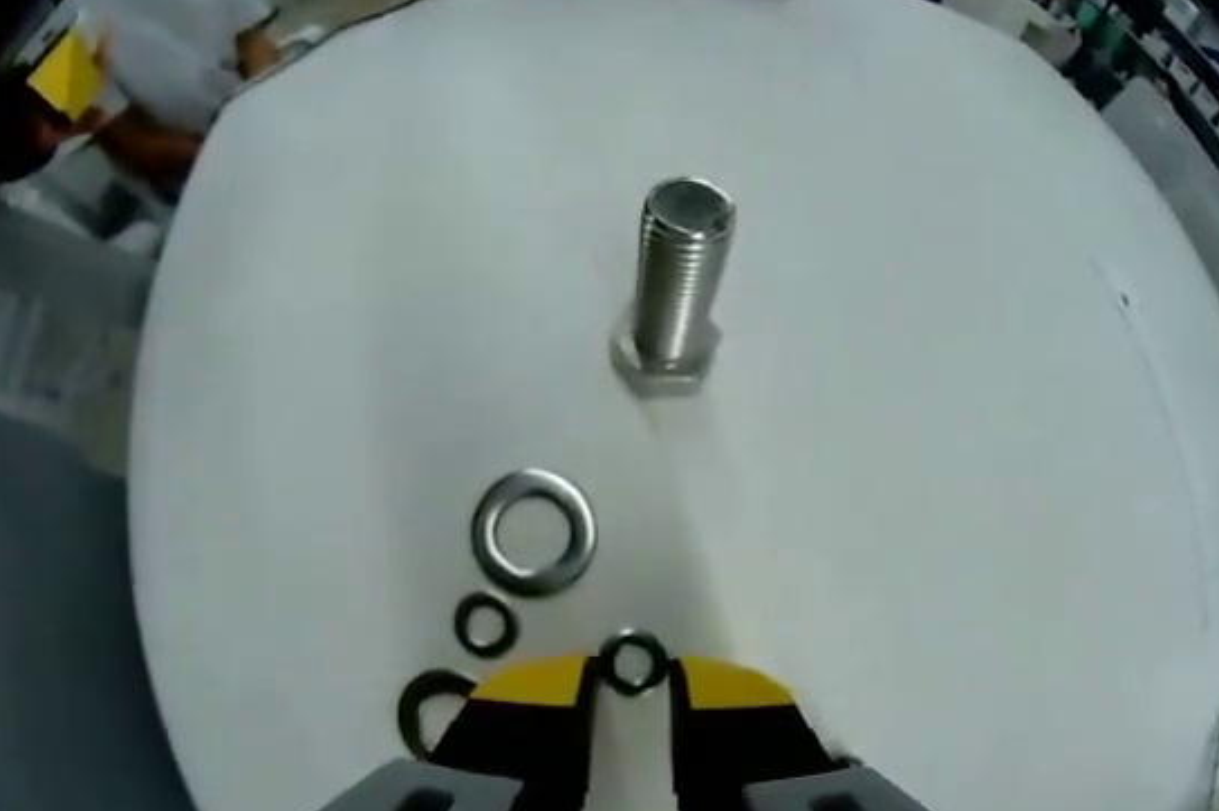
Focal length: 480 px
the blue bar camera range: blue bar not visible
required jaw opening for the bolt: 1.7 cm
